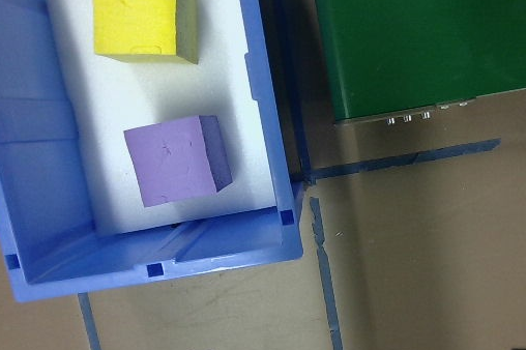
What's the purple cube's width?
74 millimeters

